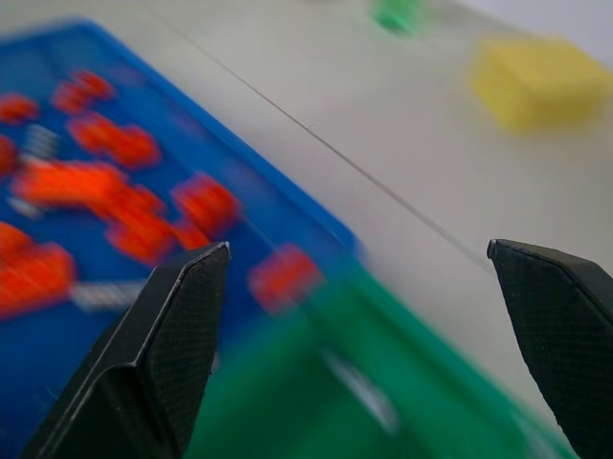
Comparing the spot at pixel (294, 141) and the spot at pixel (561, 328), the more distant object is the spot at pixel (294, 141).
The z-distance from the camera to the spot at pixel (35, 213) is 10.3 inches.
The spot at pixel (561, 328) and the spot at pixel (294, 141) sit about 11.5 inches from each other.
